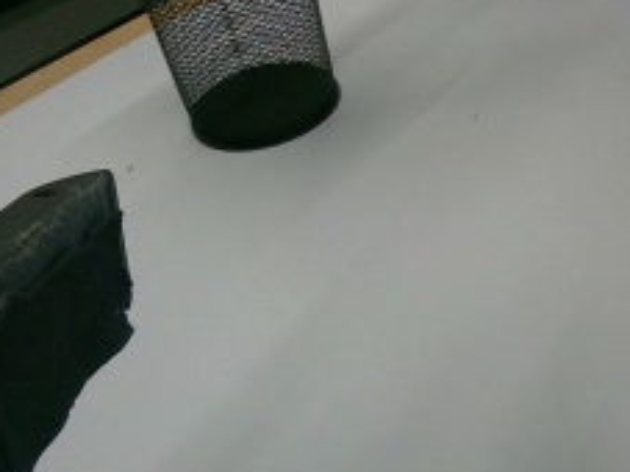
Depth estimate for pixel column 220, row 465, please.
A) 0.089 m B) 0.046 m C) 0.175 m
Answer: C
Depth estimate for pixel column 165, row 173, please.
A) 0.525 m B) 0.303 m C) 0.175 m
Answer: B
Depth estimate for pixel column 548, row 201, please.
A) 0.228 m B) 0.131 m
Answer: A
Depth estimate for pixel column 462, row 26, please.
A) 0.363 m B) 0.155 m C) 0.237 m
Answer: A
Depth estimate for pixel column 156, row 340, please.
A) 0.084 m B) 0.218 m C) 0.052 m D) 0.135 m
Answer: B
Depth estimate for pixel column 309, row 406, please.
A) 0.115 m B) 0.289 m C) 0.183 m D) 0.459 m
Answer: C
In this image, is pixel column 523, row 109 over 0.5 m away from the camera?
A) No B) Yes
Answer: A
